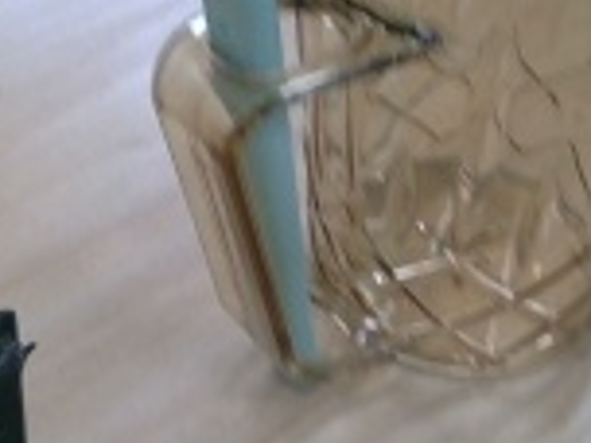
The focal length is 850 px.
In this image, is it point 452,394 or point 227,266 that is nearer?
point 227,266

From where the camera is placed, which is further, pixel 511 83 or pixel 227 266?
pixel 227 266

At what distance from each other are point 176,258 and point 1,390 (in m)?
0.12

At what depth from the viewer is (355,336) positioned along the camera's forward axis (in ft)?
0.61

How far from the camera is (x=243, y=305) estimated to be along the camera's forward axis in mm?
157

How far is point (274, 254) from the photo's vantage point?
0.14 meters

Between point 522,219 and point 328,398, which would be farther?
point 328,398

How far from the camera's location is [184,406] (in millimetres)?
179

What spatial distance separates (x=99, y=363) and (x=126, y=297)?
2.0 centimetres

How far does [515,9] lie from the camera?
12.0 cm

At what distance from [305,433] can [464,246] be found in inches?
2.02

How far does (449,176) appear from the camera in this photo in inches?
5.76

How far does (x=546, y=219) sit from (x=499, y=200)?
1.0cm

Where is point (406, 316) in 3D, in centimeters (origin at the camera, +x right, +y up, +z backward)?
(2.3, -2.0, -17.5)

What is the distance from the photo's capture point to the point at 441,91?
0.441ft

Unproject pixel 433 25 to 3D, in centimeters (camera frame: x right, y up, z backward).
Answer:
(1.9, 2.8, -12.6)

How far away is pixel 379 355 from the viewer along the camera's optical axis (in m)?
0.19
